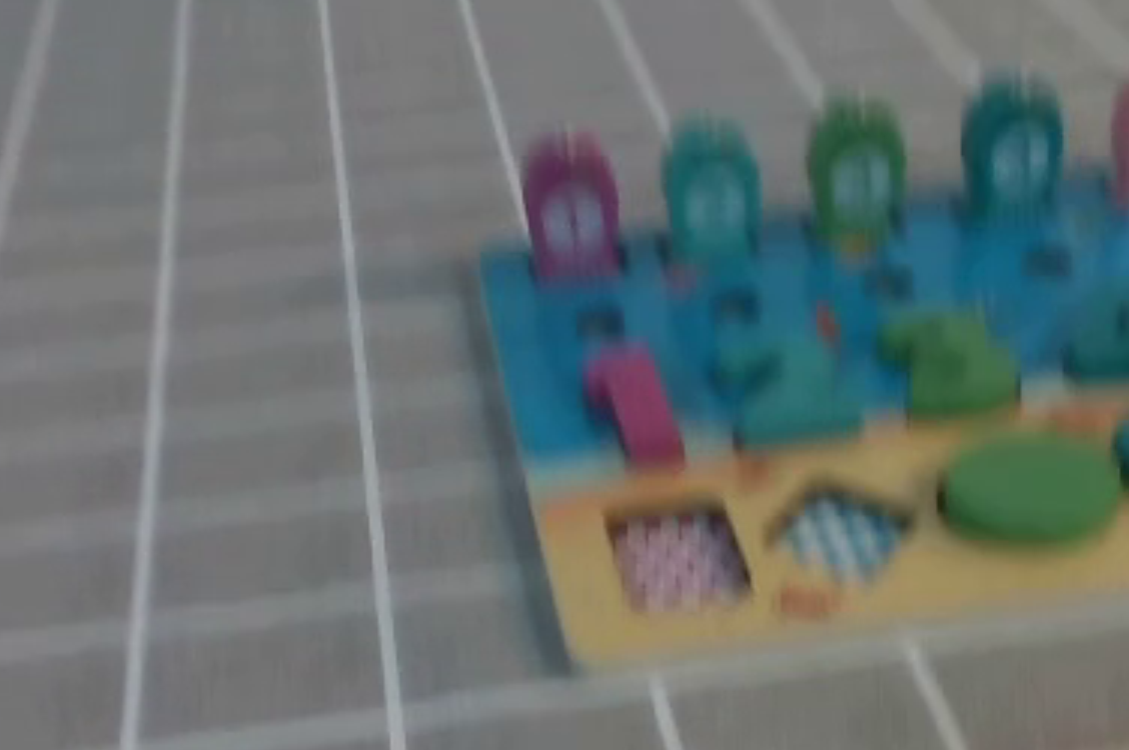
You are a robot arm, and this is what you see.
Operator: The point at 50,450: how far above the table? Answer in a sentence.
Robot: Its height is 0.0 cm.
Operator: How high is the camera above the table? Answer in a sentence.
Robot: It's 21.2 cm up.
